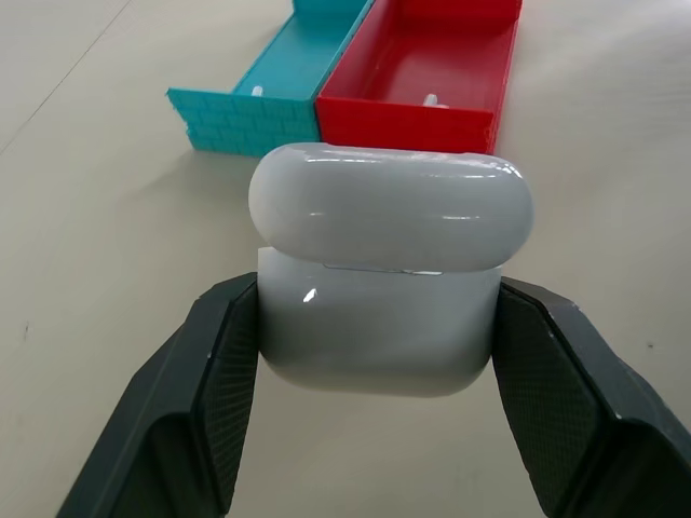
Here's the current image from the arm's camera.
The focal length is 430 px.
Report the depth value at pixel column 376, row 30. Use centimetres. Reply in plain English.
That's 29.1 centimeters.
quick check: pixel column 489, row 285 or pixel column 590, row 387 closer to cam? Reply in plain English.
The closer one is pixel column 590, row 387.
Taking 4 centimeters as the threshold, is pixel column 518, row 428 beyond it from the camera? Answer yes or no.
Yes.
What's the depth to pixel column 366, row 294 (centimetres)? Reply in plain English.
About 8.4 centimeters from the camera.
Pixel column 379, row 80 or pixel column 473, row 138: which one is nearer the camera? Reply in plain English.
Pixel column 473, row 138 is nearer the lens.
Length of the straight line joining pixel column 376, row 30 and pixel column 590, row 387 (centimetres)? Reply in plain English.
Just about 29.1 centimeters.
